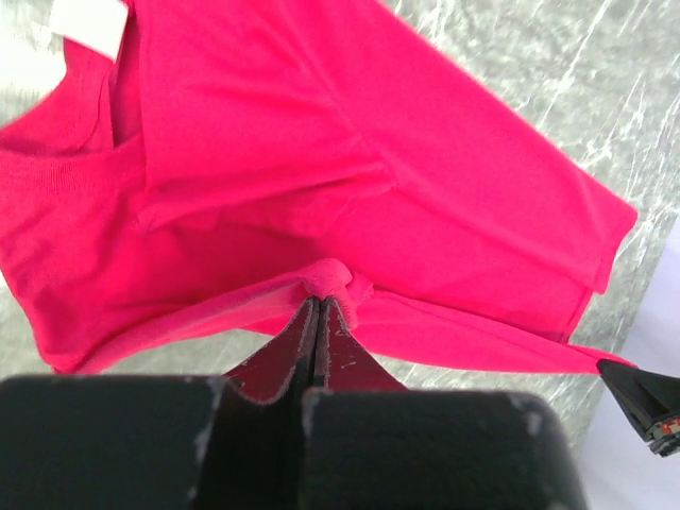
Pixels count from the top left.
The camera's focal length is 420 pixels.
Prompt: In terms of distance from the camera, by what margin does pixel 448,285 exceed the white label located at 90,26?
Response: approx. 0.210 metres

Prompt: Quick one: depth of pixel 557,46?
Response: approx. 0.388 metres

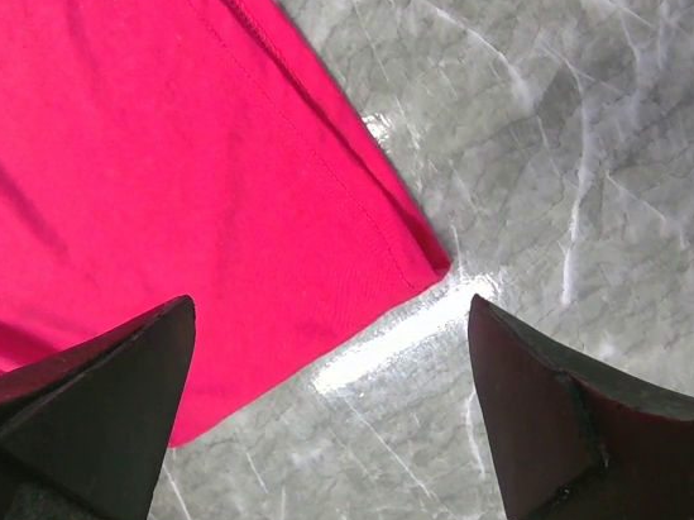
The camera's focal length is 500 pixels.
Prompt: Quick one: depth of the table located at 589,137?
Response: approx. 0.187 metres

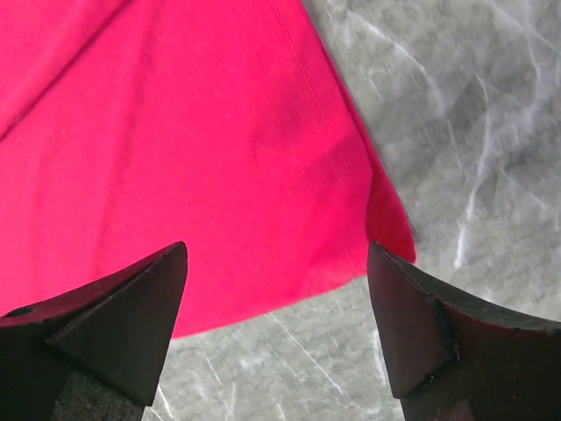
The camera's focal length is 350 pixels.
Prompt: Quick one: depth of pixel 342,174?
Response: approx. 0.186 metres

